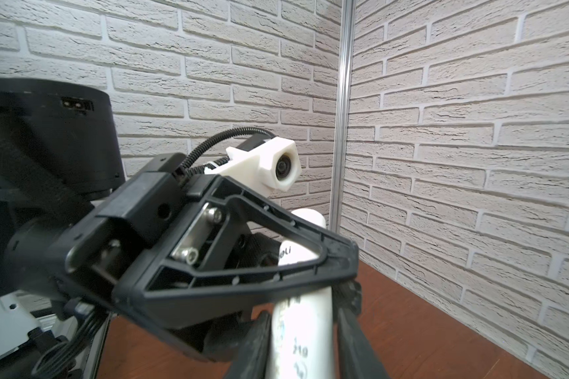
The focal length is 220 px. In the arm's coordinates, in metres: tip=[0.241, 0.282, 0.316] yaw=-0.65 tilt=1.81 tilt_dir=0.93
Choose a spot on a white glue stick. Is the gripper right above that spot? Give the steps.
White glue stick: at (299, 374)
Spot straight below the gripper: (302, 322)
Gap right in the picture ≈ -0.001 m
Gap up in the picture ≈ -0.022 m
Picture right, in the arm's axes = (cos(yaw), sin(yaw)) = (cos(-0.65), sin(-0.65)) = (0.796, -0.605)
Picture up, in the arm's axes = (-sin(yaw), cos(yaw)) = (0.605, 0.796)
Move = gap right · picture right + gap up · picture up = -0.001 · (0.796, -0.605) + (-0.022) · (0.605, 0.796) = (-0.014, -0.017) m
New position = tip + move = (0.241, 0.282) + (-0.014, -0.017) = (0.227, 0.265) m
Distance to move = √((-0.014)² + (-0.017)²) = 0.022 m
Lined up (within 0.02 m)? 0.022 ≥ 0.02, so no
